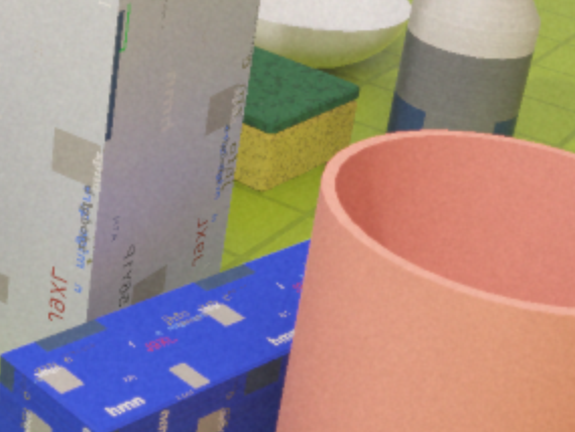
the bottle at (469, 37) distance to camera: 540 mm
the mug at (497, 404) distance to camera: 287 mm
the point at (315, 368) distance to camera: 314 mm
